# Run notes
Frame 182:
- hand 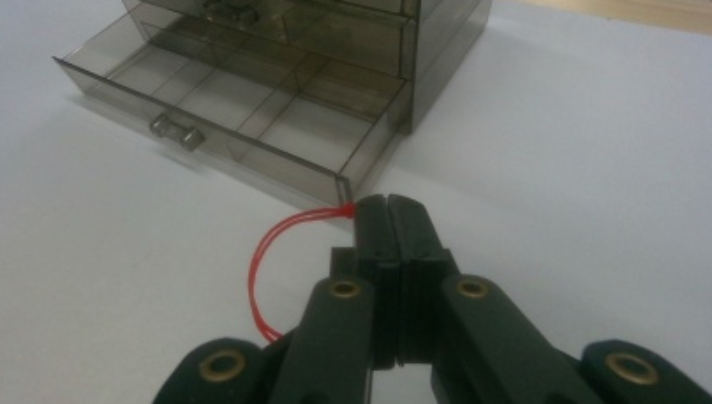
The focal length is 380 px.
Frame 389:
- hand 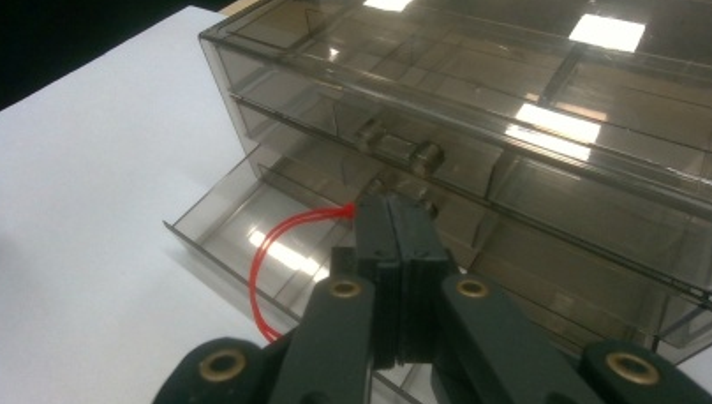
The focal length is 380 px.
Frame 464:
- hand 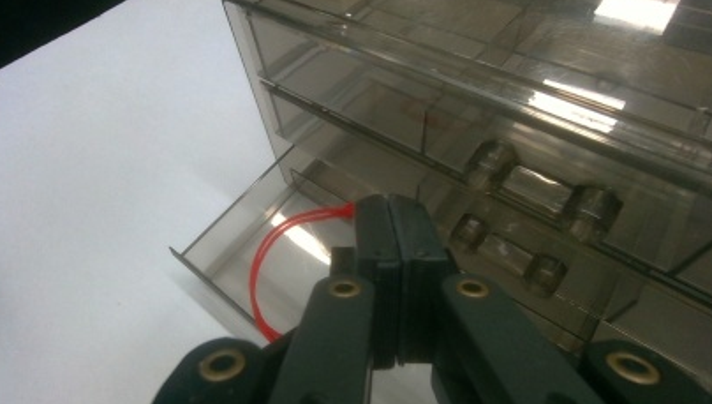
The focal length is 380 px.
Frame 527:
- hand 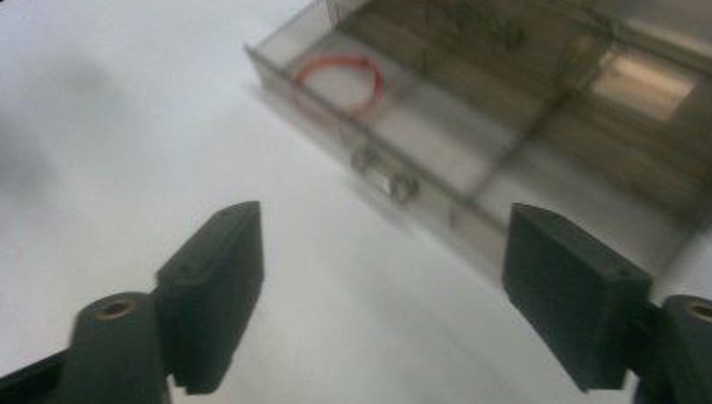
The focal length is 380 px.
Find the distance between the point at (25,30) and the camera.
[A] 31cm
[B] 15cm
A
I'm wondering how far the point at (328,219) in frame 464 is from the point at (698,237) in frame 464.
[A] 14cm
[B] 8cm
A
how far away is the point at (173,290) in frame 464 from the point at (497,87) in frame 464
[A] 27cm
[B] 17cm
B
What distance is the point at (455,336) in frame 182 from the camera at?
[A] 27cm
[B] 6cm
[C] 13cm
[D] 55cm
B
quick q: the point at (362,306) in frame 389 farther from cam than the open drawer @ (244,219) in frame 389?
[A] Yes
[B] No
B
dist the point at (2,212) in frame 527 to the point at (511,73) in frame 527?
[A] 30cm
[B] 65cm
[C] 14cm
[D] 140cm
A
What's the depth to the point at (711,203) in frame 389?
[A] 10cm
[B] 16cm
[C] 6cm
A
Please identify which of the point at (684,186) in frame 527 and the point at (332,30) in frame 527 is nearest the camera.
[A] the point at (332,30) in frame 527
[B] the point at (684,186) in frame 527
B
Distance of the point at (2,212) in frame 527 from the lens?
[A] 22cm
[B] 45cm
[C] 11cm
A
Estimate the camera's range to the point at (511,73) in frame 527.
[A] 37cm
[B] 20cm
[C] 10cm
B
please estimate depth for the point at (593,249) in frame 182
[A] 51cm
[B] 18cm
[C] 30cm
B
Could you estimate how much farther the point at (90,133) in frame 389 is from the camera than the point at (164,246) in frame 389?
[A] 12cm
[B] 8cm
B
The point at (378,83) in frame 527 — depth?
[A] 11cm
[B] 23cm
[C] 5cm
B
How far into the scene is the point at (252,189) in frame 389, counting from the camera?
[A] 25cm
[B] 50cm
A
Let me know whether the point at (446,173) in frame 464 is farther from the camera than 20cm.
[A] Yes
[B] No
B
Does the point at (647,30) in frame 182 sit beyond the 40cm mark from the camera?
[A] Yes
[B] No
B
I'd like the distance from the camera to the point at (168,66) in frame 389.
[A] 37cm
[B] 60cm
A
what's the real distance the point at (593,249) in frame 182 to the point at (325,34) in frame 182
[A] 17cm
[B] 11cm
A
